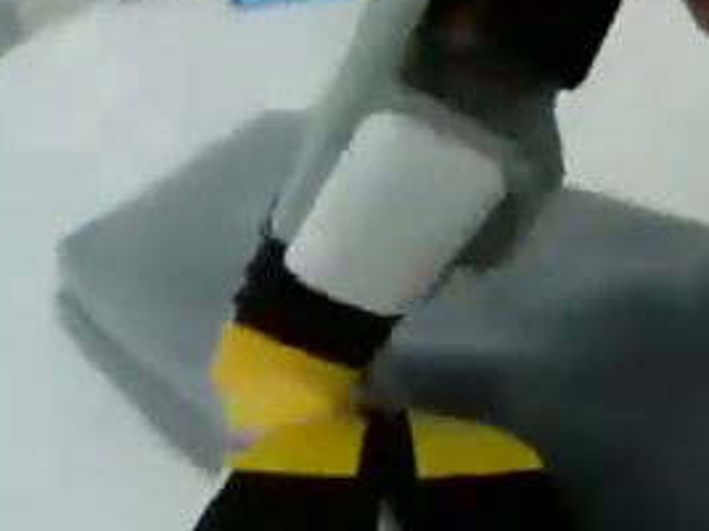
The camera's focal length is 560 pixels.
Quick check: how far is pixel [599, 342] from pixel [334, 315]?
A) 20.7 centimeters
B) 12.8 centimeters
B
Quick check: how far is pixel [321, 64] from pixel [697, 439]?
A) 96.7 centimeters
B) 59.8 centimeters
C) 22.9 centimeters
D) 37.0 centimeters
D
Quick check: how far is pixel [366, 495] from pixel [300, 339]?
A) 3.0 centimeters
B) 1.8 centimeters
A
Range to pixel [366, 495]?
A) 4.9 centimeters
B) 1.5 centimeters
C) 8.9 centimeters
D) 2.7 centimeters
C
Pixel [334, 315] is how far from the camera?
A) 6.0 centimeters
B) 9.5 centimeters
B
